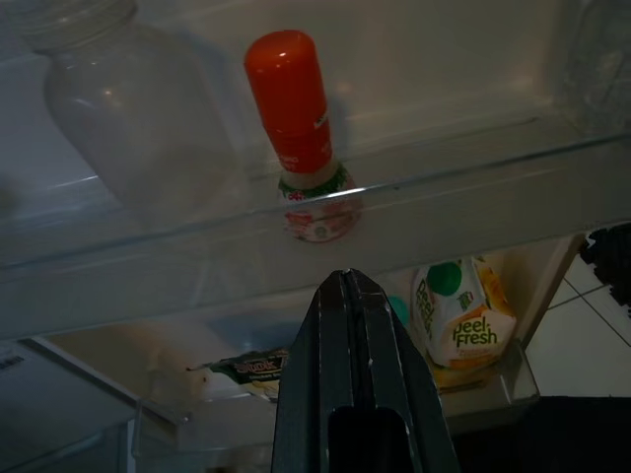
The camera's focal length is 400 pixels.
For this image, is the camera closer to pixel (354, 364) or not, when compared with pixel (486, 320)?
yes
From the camera, how far is pixel (383, 306)? No need to be exact.
About 84 mm from the camera.
Pixel (427, 325) — depth? No need to be exact.
About 384 mm.
depth from camera for pixel (322, 410)
No need to be exact.
It's about 66 mm away.
Estimate the distance from the camera to pixel (209, 389). No need to be exact.
Somewhere near 517 mm.
camera to pixel (507, 378) distance pls
No need to be exact.
Roughly 423 mm from the viewpoint.
Can you estimate how far pixel (354, 364) is from pixel (427, 325)? No need to be exact.
approx 331 mm
